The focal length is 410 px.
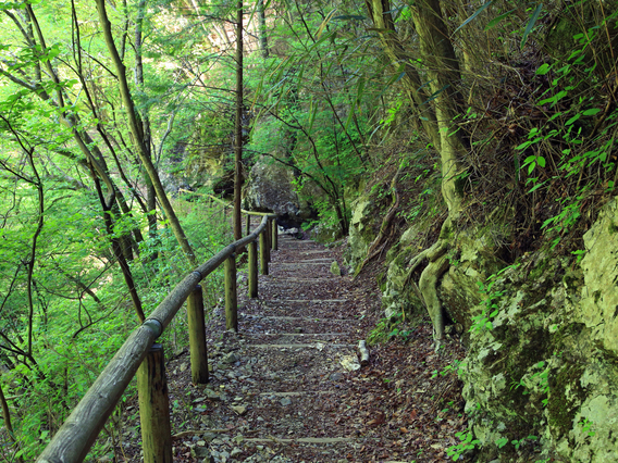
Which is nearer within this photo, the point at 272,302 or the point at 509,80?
the point at 509,80

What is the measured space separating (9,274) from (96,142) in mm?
2530

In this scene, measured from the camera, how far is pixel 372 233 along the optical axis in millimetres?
7402

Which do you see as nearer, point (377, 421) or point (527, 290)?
point (527, 290)

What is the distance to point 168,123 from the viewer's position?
1150cm

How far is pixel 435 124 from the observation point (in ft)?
12.6

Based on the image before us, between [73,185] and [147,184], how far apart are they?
1807 mm

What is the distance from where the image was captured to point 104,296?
30.5ft

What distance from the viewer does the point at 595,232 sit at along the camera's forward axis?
218 cm

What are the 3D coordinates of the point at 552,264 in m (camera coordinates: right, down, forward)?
(1.51, 0.21, 2.51)

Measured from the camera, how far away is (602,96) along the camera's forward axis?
238cm

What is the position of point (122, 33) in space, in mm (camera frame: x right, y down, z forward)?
(-4618, -4924, 10338)

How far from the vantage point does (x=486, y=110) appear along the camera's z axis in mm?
2959

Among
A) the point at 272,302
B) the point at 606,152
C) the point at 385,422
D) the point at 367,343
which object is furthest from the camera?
the point at 272,302

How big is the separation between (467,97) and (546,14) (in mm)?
782

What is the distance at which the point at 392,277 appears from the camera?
4.95m

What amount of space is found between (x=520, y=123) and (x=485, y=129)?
436mm

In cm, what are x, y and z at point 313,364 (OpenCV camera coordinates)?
(6, 141, 436)

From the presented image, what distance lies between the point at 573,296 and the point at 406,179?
464 cm

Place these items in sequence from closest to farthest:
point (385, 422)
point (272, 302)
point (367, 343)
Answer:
point (385, 422) → point (367, 343) → point (272, 302)

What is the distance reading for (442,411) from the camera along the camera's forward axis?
307cm

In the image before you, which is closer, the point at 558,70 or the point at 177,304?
the point at 558,70

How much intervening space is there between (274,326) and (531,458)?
366 centimetres
